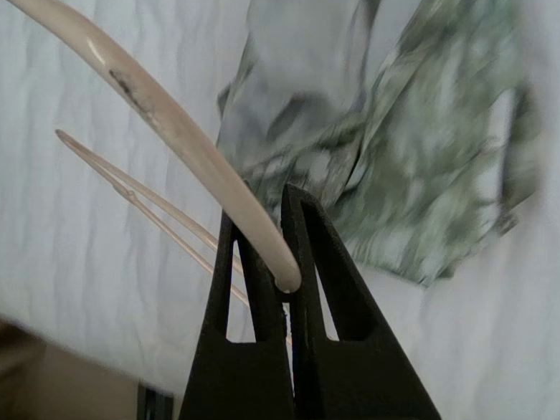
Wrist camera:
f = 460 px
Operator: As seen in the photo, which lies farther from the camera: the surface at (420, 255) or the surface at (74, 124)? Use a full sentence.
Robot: Of the pair the surface at (420, 255) and the surface at (74, 124), the one farther out is the surface at (74, 124).
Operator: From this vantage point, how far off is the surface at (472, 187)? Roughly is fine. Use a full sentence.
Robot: The distance from the camera to the surface at (472, 187) is 39 cm.
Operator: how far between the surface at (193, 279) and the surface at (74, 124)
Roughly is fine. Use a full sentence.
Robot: The Euclidean distance from the surface at (193, 279) to the surface at (74, 124) measures 28 cm.
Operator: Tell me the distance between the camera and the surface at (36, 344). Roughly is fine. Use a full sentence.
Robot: The surface at (36, 344) sits 163 cm from the camera.
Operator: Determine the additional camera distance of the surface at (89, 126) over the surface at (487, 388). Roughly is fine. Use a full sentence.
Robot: The depth of the surface at (89, 126) exceeds that of the surface at (487, 388) by 15 cm.
